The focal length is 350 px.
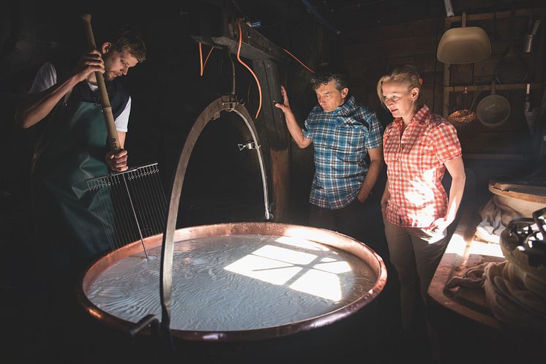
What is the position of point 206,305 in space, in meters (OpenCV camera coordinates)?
(-0.33, 0.62, 1.73)

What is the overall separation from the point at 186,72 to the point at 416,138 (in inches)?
129

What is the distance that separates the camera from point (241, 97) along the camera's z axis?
4.11 metres

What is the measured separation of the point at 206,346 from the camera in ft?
4.00

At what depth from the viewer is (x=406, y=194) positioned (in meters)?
2.52

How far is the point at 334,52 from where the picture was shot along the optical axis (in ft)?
13.1

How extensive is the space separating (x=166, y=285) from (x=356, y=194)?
93.2 inches

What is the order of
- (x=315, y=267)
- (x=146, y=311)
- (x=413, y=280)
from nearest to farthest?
1. (x=146, y=311)
2. (x=315, y=267)
3. (x=413, y=280)

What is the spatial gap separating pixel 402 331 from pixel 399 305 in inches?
23.9

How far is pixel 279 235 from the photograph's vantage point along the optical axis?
2.64 meters

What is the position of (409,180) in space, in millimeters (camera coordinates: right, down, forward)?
(978, -13, 2482)

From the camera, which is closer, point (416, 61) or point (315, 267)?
point (315, 267)

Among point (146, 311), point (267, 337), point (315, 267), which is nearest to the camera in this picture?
point (267, 337)

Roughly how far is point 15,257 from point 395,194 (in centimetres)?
368

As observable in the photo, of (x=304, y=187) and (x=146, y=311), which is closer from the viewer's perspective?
(x=146, y=311)

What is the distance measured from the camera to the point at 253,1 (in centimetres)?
304

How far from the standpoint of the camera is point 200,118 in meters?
1.48

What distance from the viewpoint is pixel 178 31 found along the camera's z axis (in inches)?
175

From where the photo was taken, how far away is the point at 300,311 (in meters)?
1.65

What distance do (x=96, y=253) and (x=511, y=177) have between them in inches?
130

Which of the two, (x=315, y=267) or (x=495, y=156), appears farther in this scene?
(x=495, y=156)

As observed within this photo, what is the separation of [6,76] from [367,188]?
11.8 feet

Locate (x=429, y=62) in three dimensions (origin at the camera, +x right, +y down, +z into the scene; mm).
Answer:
(1630, -1242, 3598)
